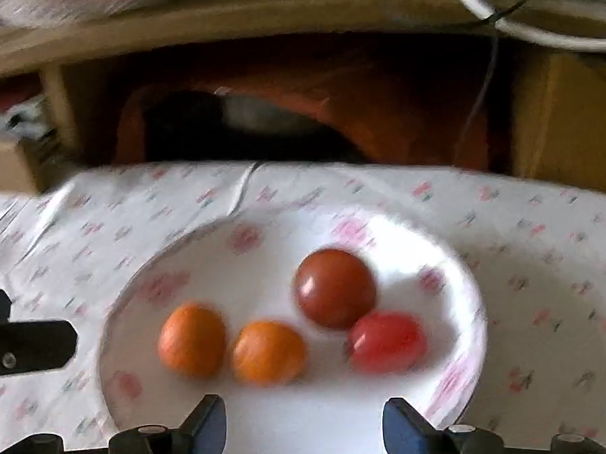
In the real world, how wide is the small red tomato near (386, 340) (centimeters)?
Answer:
The small red tomato near (386, 340): about 3.6 centimeters.
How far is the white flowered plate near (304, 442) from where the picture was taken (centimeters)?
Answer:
Somewhere near 21.3 centimeters.
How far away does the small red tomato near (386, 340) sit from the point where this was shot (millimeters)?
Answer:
I'd estimate 218 millimeters.
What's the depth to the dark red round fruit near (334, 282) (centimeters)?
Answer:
Roughly 23.7 centimeters from the viewpoint.
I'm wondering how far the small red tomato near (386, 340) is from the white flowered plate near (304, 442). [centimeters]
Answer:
roughly 5.8 centimeters
